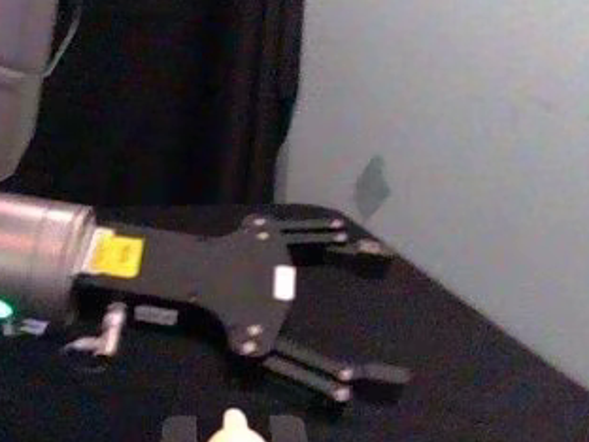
Estimate the distance from the camera to the yellow label at (117, 254). Use millimetres.
Answer: Roughly 335 mm
Judge whether point (335, 180) lies more than 2000 mm away from the camera.
Answer: No
ok so point (465, 371) and point (386, 254), which one is further away from the camera in this shot
Answer: Point (465, 371)
